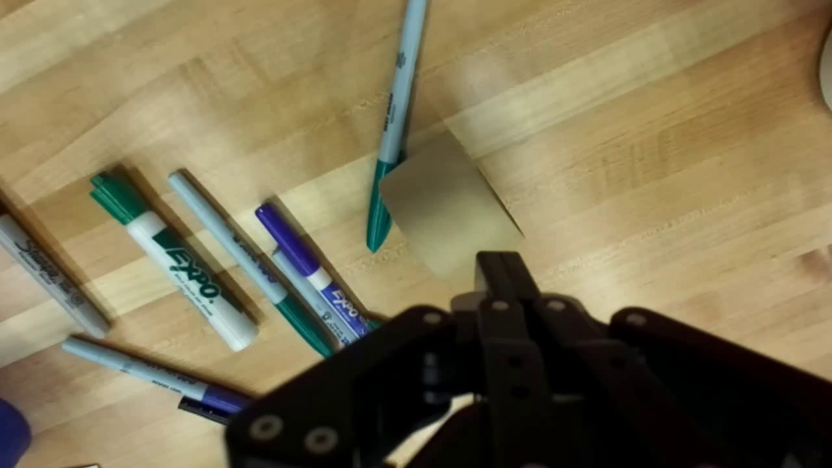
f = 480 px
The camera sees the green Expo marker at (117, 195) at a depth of 24.7 cm.
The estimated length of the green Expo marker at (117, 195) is 12.0 cm.
